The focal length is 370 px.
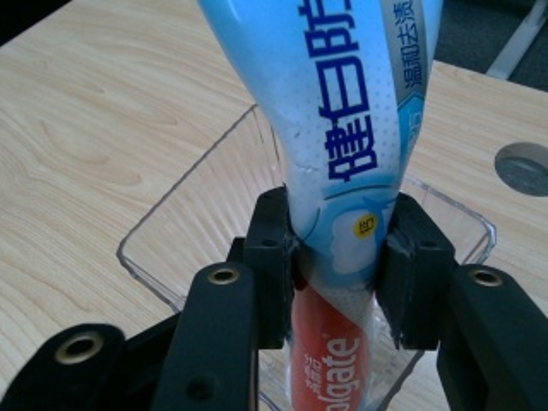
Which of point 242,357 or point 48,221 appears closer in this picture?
point 242,357

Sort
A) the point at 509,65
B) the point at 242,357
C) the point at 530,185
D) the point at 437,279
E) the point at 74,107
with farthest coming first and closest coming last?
the point at 509,65
the point at 74,107
the point at 530,185
the point at 437,279
the point at 242,357

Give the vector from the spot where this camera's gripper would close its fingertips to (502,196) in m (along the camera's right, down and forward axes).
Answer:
(0.142, -0.013, 0.137)

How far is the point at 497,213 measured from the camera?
24.1 cm

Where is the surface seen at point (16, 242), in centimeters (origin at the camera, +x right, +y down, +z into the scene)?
(-19.2, 2.8, 29.3)

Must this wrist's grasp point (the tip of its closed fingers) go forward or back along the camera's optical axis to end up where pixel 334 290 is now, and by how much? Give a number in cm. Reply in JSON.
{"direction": "back", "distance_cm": 2.5}

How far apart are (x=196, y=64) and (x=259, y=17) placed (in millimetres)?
344

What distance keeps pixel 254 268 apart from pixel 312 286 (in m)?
0.02

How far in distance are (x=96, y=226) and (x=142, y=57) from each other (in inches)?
7.96

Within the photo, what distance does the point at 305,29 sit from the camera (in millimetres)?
61

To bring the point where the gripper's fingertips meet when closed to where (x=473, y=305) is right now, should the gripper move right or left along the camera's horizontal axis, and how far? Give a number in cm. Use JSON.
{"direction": "right", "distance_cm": 1.7}

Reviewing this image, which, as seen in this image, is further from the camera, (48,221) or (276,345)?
(48,221)

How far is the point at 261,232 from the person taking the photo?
0.08 meters

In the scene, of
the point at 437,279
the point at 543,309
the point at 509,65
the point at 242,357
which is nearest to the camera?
the point at 242,357

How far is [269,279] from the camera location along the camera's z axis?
7.8 cm

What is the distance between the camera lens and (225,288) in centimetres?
6.9

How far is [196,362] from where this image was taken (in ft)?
0.17

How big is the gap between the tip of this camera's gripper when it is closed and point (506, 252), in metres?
0.17

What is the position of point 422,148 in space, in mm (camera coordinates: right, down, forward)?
(115, -44, 280)

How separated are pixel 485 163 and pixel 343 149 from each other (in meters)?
0.24

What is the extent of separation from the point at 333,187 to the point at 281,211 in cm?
2.2

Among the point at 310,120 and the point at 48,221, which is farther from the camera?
the point at 48,221

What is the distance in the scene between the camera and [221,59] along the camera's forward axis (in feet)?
1.23

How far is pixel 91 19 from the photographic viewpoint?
45.2 cm

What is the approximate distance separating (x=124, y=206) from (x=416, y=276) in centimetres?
26.4

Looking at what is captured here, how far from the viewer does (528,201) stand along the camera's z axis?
0.796 ft

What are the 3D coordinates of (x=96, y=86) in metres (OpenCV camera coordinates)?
(-0.174, -0.118, 0.381)
